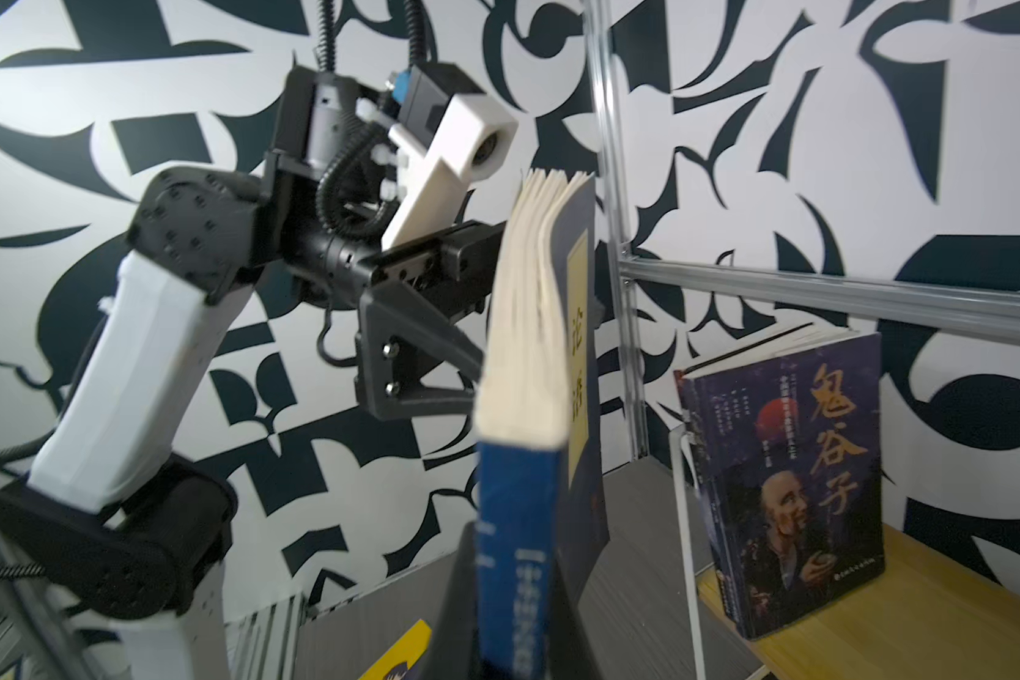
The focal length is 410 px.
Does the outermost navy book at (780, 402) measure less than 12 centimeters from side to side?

Nope

